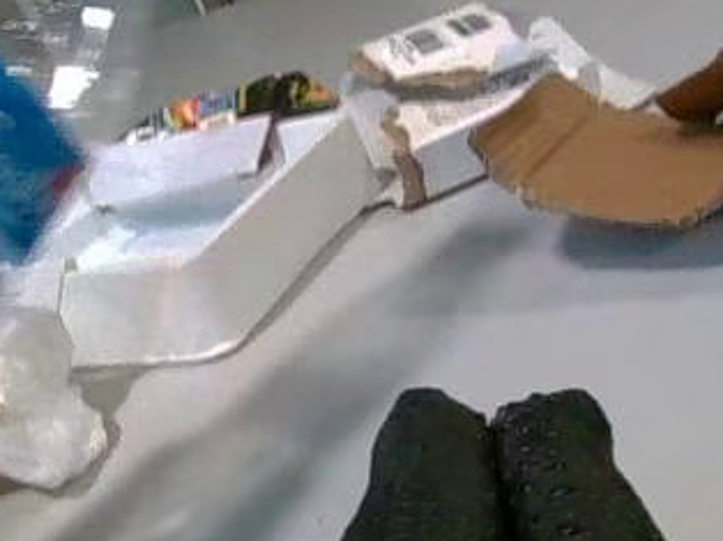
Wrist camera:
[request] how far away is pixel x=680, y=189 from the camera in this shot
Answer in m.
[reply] Approx. 0.233 meters.
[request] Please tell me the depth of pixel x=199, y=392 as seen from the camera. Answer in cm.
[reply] Approx. 27.1 centimeters.
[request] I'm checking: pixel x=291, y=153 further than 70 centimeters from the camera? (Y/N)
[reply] N.
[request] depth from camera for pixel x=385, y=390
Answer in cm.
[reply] Approx. 23.7 centimeters.
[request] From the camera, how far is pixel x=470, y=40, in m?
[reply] Approx. 0.363 meters.
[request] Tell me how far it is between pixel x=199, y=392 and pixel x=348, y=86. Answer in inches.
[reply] Approx. 7.0 inches.
